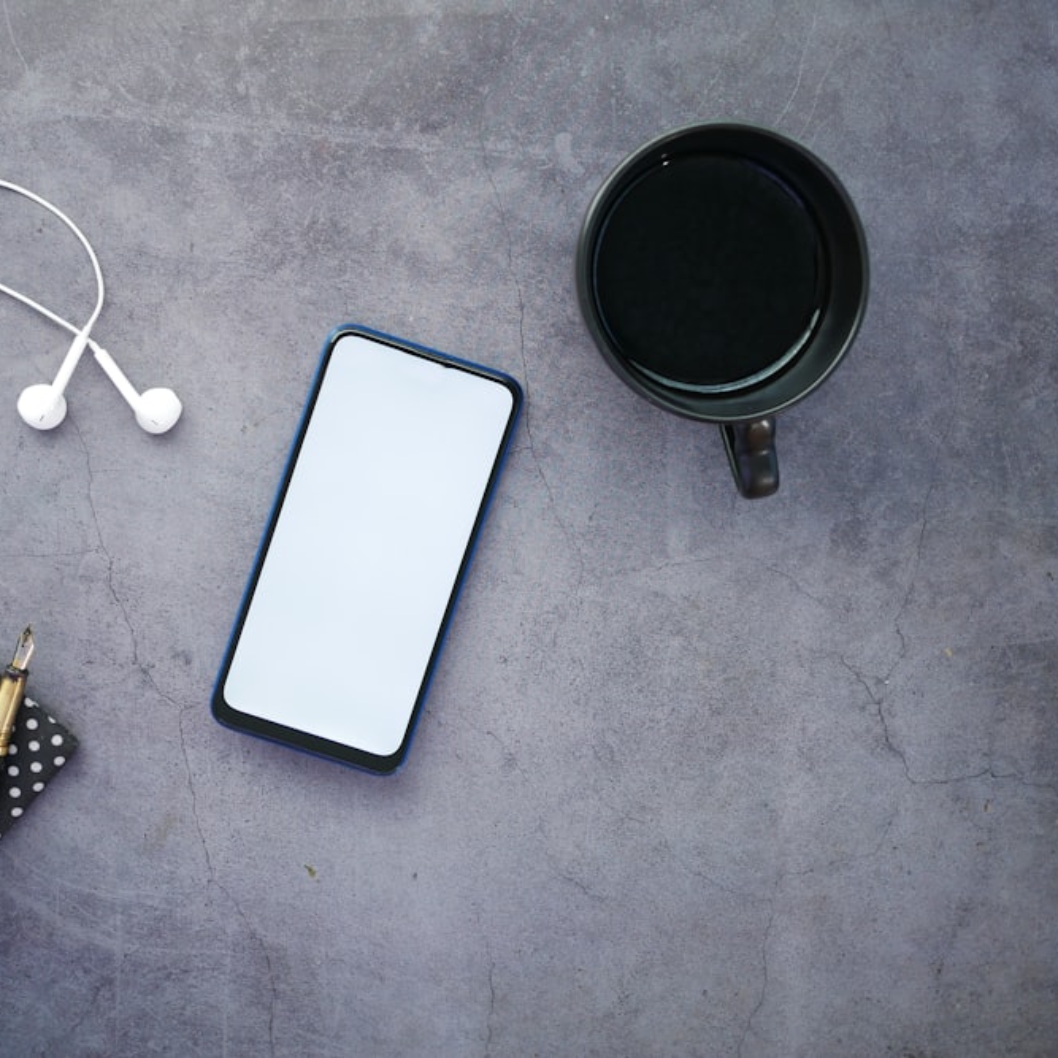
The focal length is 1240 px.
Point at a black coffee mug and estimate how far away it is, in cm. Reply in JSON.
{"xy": [724, 279], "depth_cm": 42.2}
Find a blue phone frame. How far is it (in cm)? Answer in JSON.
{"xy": [451, 606], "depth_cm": 47.0}
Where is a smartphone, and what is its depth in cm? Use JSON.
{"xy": [365, 549], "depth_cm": 46.9}
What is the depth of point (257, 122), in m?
0.474
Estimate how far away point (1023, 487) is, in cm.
48.6
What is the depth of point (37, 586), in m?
0.480
